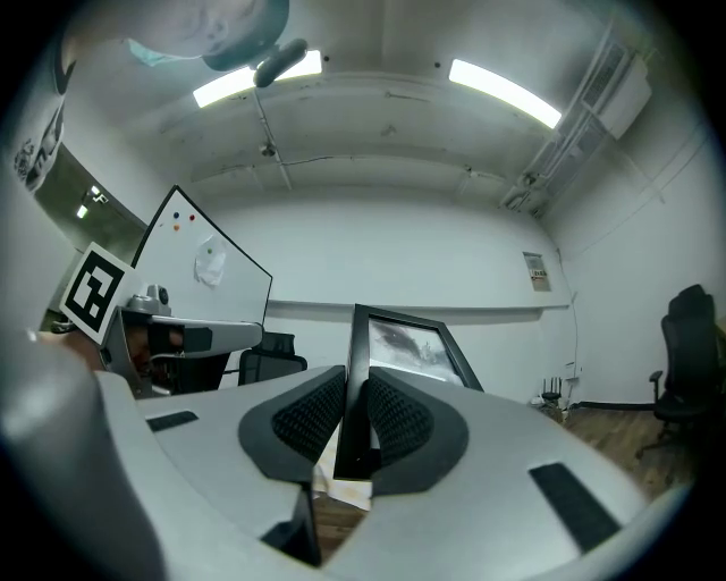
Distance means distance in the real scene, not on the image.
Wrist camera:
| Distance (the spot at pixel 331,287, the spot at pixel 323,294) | 0.1 meters |
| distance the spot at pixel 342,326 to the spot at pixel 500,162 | 2.8 meters |
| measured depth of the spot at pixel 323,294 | 1.6 meters |
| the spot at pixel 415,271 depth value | 1.6 meters |
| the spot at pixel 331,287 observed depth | 1.6 meters |
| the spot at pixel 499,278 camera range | 1.6 meters |
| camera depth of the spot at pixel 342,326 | 1.6 meters |
